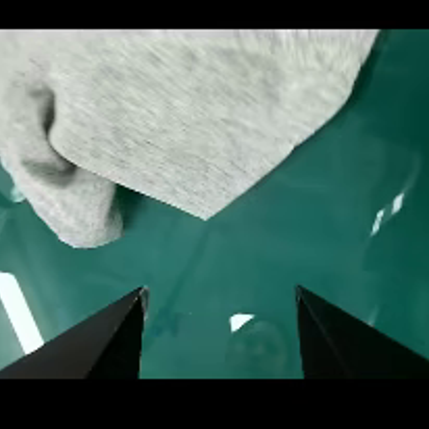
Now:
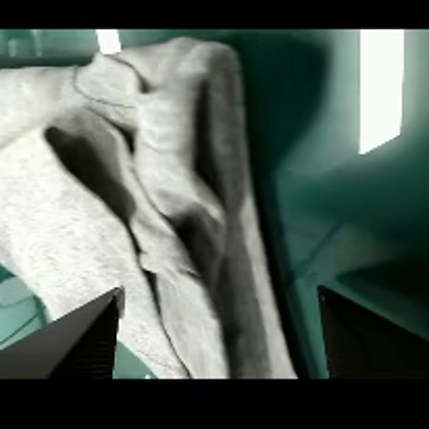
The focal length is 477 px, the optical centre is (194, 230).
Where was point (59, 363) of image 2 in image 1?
on the gripper
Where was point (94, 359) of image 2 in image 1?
on the gripper
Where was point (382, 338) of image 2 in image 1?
on the gripper
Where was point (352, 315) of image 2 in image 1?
on the gripper
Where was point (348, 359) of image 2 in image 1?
on the gripper
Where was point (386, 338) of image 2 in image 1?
on the gripper
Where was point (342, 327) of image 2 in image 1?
on the gripper
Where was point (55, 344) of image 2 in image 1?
on the gripper
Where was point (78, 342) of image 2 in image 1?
on the gripper
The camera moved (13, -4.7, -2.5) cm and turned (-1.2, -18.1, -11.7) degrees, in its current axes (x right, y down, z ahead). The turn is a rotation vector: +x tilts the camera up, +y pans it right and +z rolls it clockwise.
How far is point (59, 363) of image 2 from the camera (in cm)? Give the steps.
In image 1: it moves with the camera, so can't triangulate
Depth ≈ 11.4 cm
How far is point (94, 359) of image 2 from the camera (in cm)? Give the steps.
In image 1: it moves with the camera, so can't triangulate
Depth ≈ 13.9 cm
